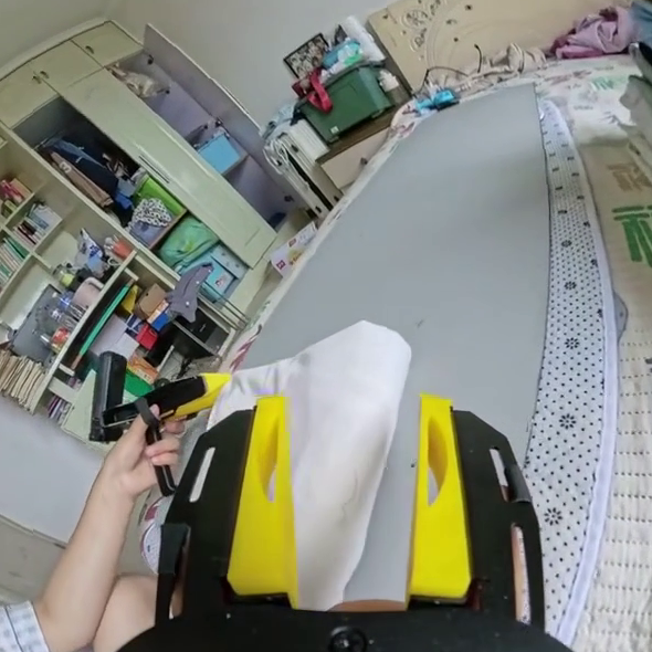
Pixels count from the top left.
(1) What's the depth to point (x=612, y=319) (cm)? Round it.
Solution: 19 centimetres
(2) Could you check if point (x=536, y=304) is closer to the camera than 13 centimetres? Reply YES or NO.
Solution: NO
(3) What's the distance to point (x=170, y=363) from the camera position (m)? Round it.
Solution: 2.53 metres
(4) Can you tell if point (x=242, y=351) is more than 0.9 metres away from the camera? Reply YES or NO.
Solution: NO
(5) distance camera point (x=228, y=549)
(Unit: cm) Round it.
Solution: 6 centimetres
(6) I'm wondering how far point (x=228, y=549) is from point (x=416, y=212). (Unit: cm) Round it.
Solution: 57 centimetres
